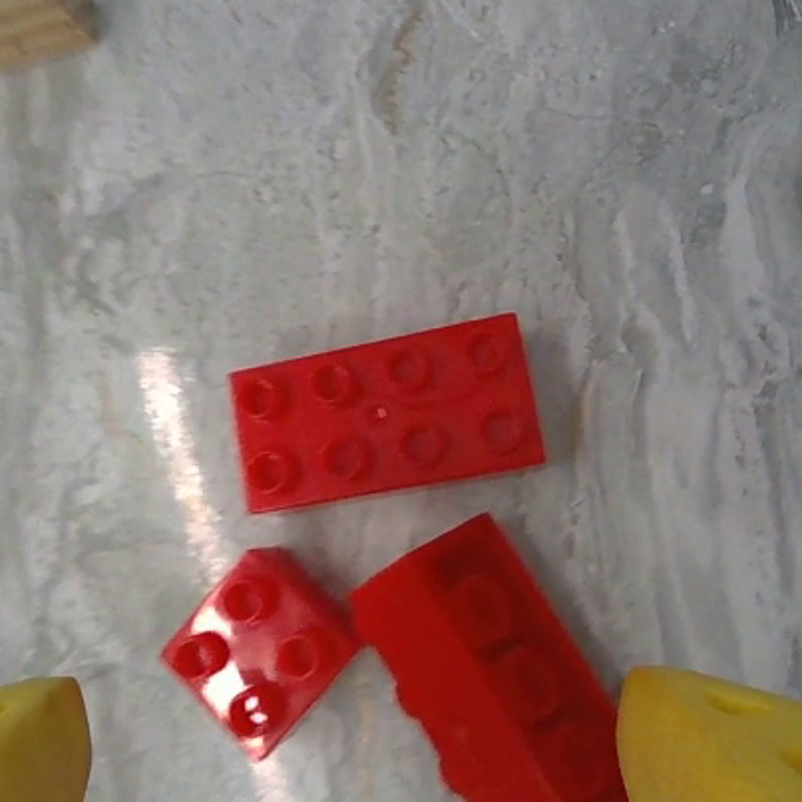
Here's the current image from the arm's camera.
Horizontally in the photo, is the path from the flat eight-stud brick at (383, 414) to the small four-stud brick at (259, 647) to the right or to the left? Return JSON. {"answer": "left"}
In image coordinates, must the small four-stud brick at (259, 647) move up or down to reach the flat eight-stud brick at (383, 414)? Return JSON. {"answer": "up"}
Estimate the width of the small four-stud brick at (259, 647): is it below 1 cm? Return JSON. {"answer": false}
